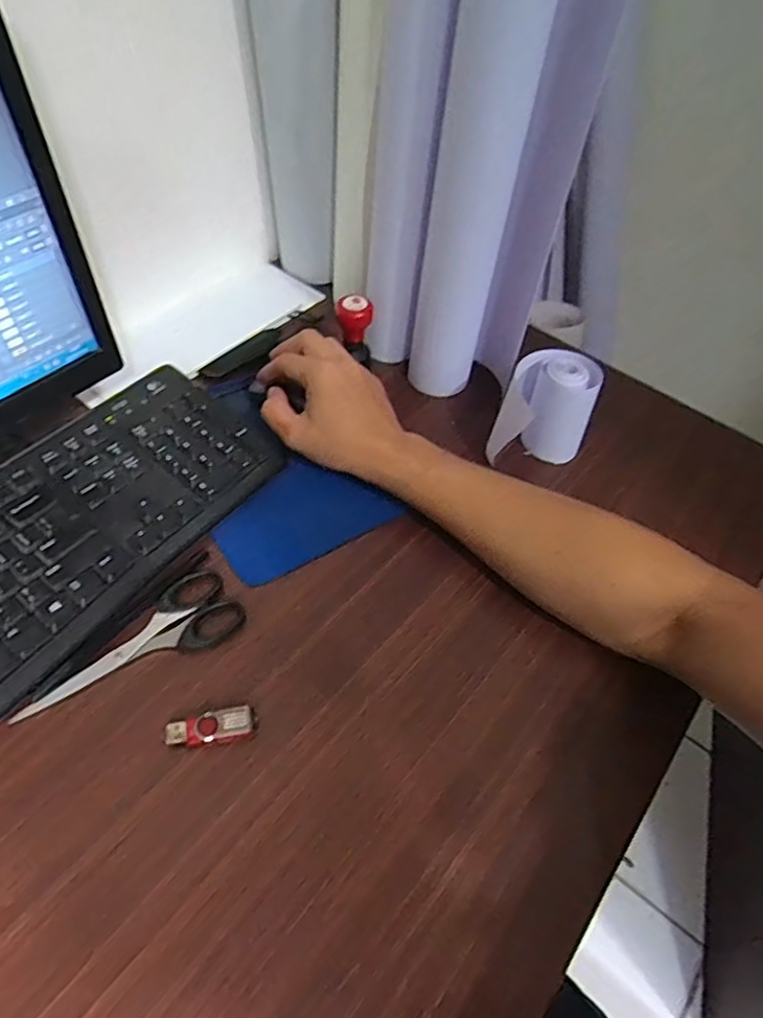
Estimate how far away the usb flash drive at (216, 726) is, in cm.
39.8
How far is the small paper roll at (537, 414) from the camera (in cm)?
55.6
